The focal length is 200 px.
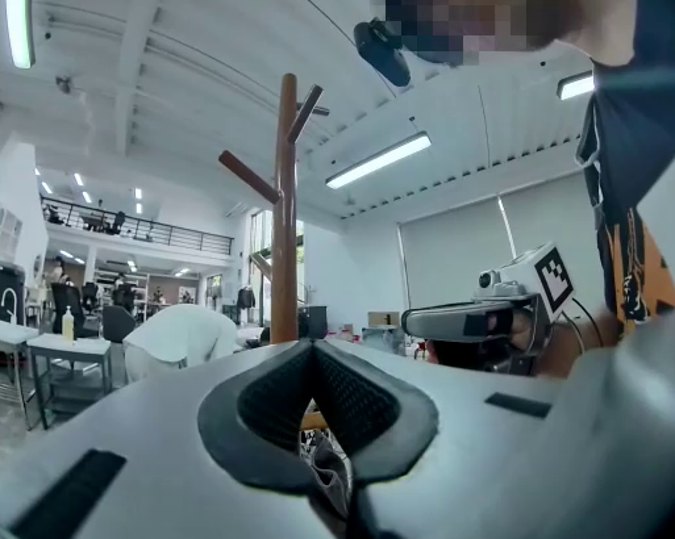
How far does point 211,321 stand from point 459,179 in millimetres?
3653

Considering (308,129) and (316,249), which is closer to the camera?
(308,129)

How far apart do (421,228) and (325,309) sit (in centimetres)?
232.4

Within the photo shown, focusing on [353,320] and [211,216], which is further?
[211,216]

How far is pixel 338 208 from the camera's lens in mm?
3606

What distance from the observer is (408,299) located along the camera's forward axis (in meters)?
3.464

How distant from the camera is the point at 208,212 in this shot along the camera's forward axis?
4.954 metres

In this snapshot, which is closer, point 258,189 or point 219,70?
point 258,189

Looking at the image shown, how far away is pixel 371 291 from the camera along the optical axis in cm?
372.8

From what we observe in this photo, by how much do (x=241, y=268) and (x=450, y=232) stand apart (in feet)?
17.180

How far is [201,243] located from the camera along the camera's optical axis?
511.2 centimetres

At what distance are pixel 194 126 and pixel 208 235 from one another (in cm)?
463.6

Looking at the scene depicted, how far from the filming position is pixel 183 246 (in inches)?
188.53

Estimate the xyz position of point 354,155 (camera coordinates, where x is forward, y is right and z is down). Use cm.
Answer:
(213.3, 23.3, -134.6)

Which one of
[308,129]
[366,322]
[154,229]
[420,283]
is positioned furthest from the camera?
[154,229]

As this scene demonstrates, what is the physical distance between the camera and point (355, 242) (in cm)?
389.5

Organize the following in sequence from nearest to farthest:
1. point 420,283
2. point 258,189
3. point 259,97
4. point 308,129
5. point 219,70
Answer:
point 258,189 < point 219,70 < point 259,97 < point 308,129 < point 420,283

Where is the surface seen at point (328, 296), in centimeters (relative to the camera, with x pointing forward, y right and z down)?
(424.5, -19.1, 57.7)

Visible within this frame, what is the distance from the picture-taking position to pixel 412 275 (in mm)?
3454

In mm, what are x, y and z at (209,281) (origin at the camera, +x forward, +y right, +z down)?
(5362, -3875, 478)

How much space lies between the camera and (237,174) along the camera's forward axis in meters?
0.212

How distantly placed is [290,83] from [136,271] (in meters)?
6.848

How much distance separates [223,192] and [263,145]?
0.896 m
